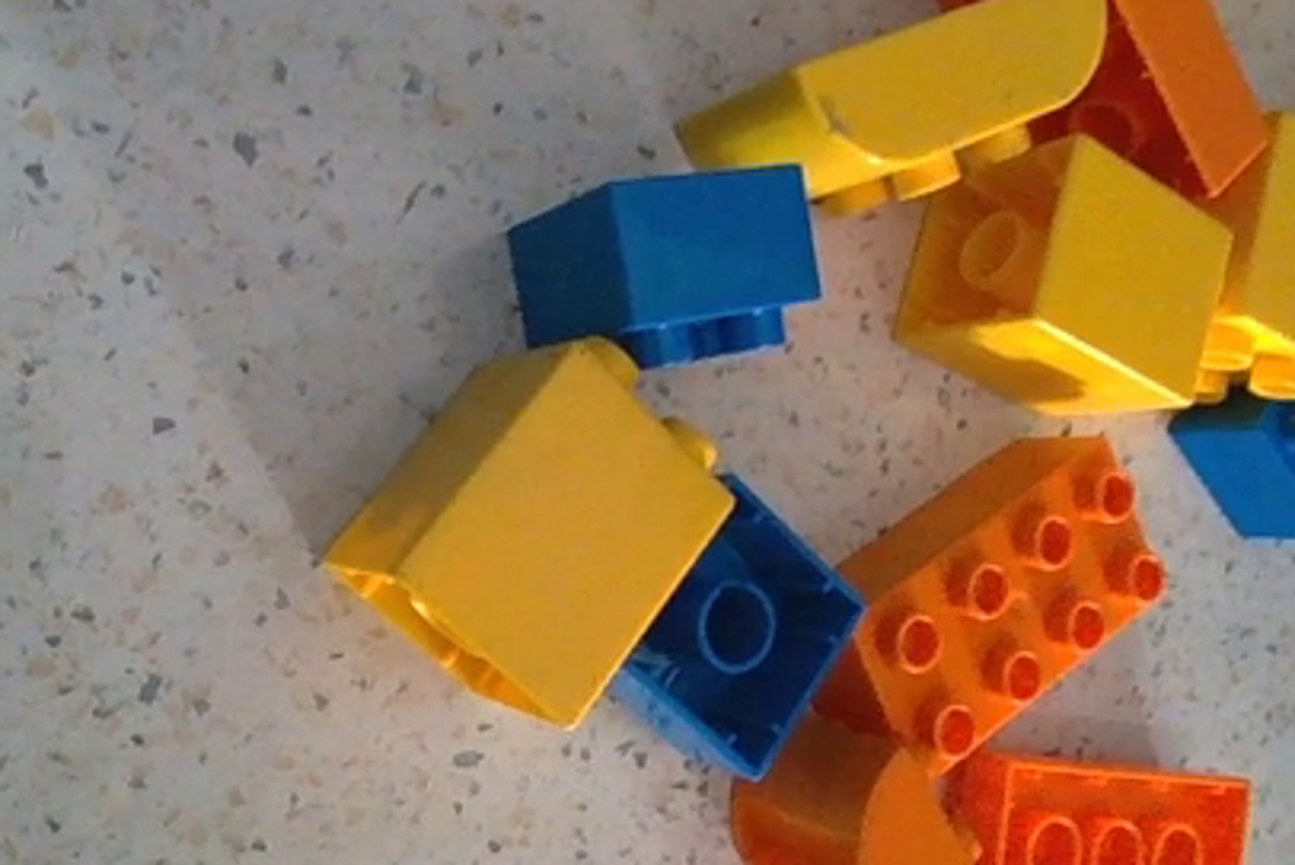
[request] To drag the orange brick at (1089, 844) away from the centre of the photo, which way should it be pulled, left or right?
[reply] right
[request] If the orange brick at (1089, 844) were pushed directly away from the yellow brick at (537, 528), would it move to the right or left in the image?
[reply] right
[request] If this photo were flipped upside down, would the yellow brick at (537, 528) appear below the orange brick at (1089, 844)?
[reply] yes
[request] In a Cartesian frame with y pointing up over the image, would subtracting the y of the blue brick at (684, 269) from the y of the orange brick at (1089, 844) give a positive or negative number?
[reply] negative
